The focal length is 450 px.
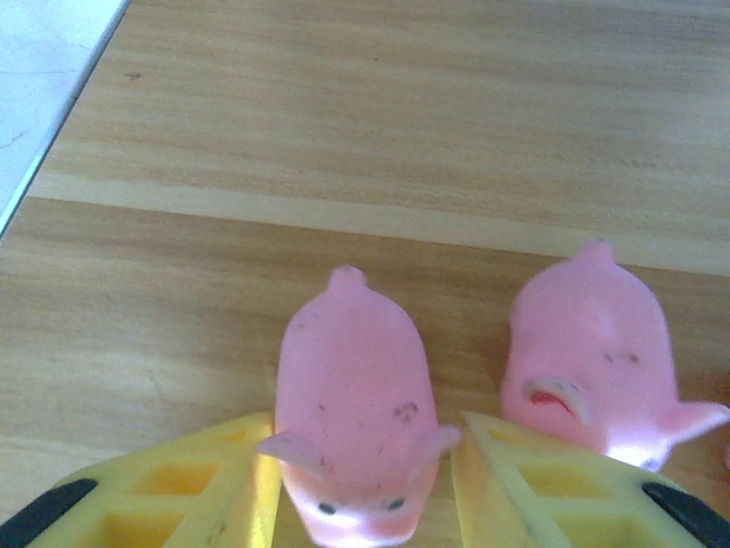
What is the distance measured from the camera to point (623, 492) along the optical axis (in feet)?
0.200

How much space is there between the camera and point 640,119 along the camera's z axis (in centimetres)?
13.8

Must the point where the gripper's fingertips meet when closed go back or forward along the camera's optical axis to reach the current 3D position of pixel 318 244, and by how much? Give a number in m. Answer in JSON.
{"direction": "forward", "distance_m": 0.024}

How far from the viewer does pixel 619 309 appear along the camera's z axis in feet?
0.274

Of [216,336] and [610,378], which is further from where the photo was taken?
[216,336]

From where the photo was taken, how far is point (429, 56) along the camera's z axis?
14.9 cm

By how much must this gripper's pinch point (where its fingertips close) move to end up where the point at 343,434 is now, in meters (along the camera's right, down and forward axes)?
(-0.004, -0.007, -0.021)

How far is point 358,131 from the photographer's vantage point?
13.4 centimetres

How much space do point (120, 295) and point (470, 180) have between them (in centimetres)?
9.8

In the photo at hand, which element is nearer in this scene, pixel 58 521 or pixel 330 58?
pixel 58 521

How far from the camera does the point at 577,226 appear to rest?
12.1cm

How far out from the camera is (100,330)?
108 millimetres

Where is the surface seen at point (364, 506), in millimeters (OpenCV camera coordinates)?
(0, 37, 70)

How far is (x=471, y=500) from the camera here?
3.08 inches

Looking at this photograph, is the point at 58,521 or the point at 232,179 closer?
the point at 58,521

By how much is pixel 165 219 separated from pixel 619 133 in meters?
0.135

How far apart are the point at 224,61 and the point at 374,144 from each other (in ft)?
0.199

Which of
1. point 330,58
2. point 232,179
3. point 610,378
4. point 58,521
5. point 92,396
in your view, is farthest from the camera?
point 330,58

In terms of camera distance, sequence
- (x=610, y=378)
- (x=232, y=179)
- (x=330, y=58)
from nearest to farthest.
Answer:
(x=610, y=378) → (x=232, y=179) → (x=330, y=58)

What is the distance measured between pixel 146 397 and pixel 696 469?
121 millimetres

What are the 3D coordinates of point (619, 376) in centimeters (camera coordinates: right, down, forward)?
(4.5, 1.8, 7.8)

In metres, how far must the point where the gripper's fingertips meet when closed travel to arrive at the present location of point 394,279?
0.039

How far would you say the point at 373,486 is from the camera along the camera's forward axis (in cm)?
7.0

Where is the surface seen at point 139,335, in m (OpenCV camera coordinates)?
(-0.054, 0.015, 0.107)

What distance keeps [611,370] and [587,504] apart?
0.027m

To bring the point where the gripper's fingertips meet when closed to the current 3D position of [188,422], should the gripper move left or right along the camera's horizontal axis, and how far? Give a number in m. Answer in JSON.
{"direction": "left", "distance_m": 0.040}
